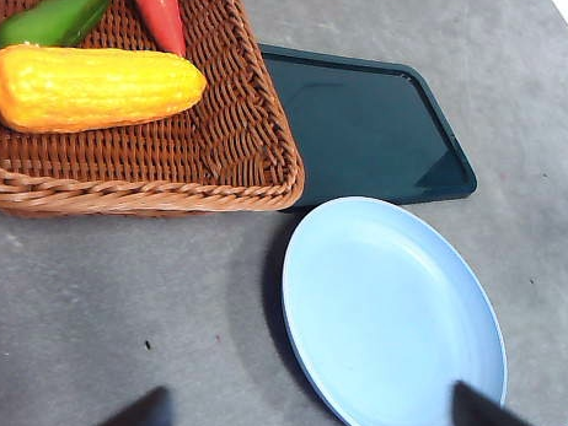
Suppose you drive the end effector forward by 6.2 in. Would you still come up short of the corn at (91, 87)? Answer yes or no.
yes
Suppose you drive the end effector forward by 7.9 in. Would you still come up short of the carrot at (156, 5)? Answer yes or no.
yes
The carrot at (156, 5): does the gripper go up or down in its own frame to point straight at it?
The gripper should go up.
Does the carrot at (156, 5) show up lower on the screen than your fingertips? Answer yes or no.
No.
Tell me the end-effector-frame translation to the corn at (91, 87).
It's 12.2 cm left, 5.4 cm up and 21.7 cm forward.
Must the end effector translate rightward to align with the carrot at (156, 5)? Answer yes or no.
no
